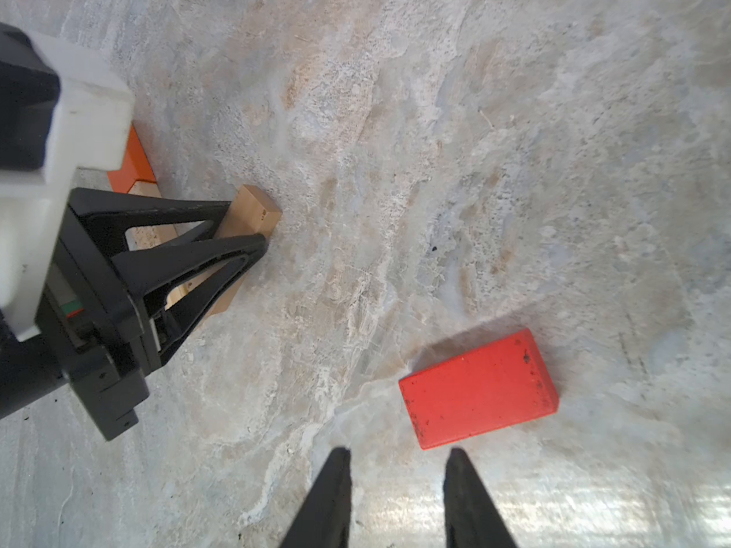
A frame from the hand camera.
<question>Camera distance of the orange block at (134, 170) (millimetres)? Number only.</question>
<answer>277</answer>
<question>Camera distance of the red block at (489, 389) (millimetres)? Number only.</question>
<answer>158</answer>
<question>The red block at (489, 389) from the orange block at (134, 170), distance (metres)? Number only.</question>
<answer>0.275</answer>
